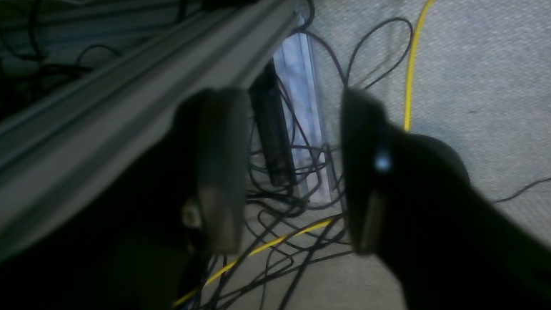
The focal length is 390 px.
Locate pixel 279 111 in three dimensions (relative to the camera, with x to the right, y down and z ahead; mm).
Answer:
(8, -73, 650)

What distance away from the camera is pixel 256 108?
0.651m

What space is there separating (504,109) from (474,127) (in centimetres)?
5.5

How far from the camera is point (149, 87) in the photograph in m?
0.214

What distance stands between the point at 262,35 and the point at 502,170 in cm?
54.9

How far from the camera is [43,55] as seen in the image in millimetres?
761

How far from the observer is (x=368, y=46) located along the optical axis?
62.9 centimetres

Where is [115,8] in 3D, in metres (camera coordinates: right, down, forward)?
(-0.277, -0.255, 0.680)

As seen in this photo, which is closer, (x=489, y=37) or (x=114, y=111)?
(x=114, y=111)

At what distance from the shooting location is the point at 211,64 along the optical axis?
10.75 inches

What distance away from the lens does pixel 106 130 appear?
183mm

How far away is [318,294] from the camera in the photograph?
965 mm

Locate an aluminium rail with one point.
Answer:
(83, 122)

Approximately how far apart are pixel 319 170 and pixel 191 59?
498 millimetres

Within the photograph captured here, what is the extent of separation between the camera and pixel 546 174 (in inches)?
26.95

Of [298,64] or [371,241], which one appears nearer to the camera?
[371,241]

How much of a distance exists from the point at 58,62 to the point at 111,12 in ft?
0.556

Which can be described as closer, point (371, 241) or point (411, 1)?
point (371, 241)
